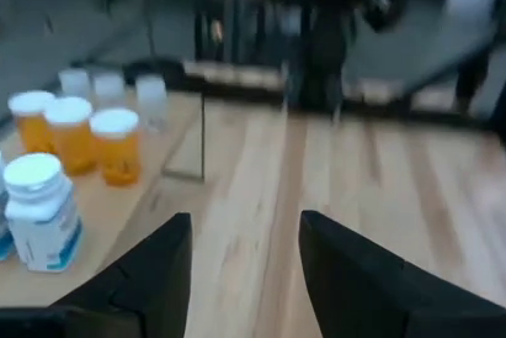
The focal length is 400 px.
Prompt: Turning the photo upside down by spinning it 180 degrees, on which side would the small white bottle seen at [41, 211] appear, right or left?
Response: right

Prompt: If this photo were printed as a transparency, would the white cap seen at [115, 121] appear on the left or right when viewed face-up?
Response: left

